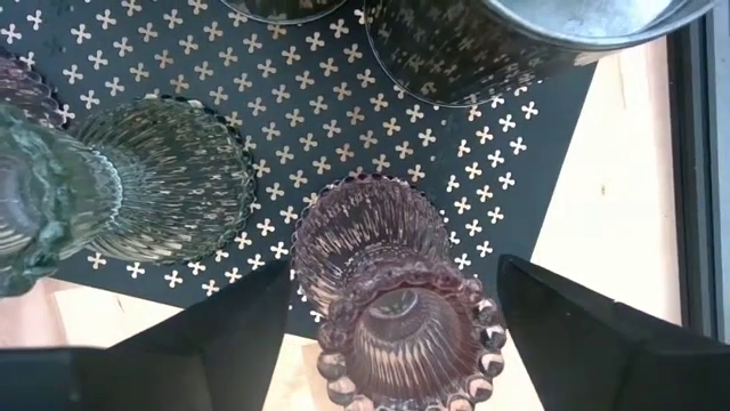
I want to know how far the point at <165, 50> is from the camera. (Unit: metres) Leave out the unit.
0.147
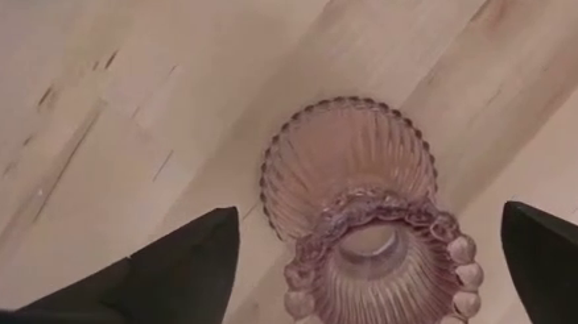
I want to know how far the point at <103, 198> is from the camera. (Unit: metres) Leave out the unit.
0.176
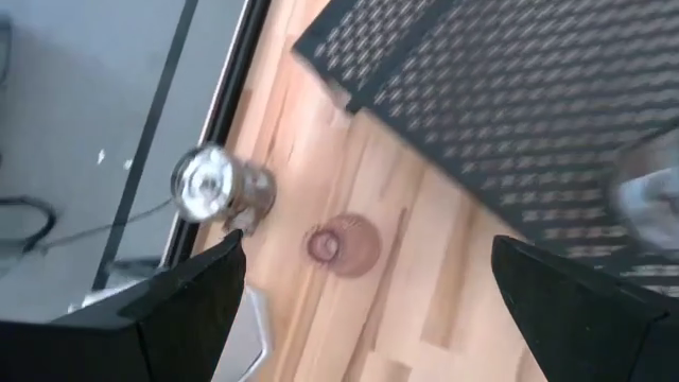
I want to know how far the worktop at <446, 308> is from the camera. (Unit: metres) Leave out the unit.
0.346
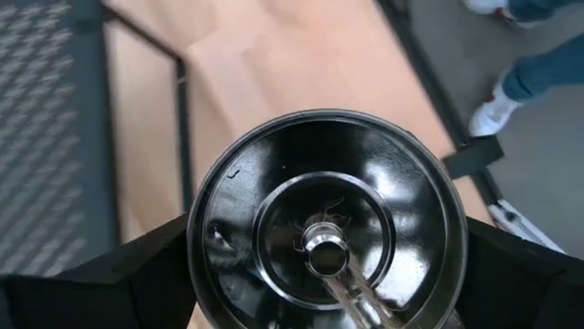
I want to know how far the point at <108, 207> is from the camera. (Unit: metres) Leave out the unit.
0.184
